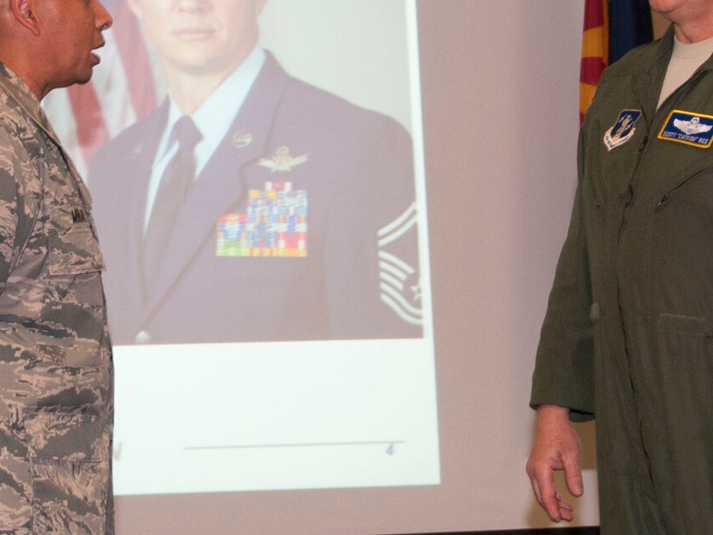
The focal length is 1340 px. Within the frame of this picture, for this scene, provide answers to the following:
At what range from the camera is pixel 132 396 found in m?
3.64

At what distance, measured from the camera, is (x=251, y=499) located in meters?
3.69

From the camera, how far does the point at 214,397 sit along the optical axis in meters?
3.67

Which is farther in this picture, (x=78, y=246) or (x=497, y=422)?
(x=497, y=422)

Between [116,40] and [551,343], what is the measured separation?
2.10 meters

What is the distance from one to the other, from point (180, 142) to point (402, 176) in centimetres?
64

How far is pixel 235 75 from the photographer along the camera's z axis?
3.75m

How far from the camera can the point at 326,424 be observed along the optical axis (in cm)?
371

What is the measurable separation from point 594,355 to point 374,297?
6.11 ft

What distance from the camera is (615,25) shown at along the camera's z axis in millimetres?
3721

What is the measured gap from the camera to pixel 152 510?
12.0 ft

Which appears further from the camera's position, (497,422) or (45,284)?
(497,422)

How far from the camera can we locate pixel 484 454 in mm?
3851

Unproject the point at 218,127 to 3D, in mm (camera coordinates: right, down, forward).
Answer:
(-387, -391, 3732)

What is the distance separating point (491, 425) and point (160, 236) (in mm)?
1078

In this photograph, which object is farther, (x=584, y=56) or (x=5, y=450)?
(x=584, y=56)

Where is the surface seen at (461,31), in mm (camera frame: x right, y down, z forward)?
(301, -685, 3924)

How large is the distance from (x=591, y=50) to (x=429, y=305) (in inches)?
32.9

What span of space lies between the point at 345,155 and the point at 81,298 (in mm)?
2180

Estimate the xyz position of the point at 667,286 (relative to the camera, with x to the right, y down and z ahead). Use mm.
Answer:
(397, 24, 1764)

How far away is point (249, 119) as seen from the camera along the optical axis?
3.75 metres
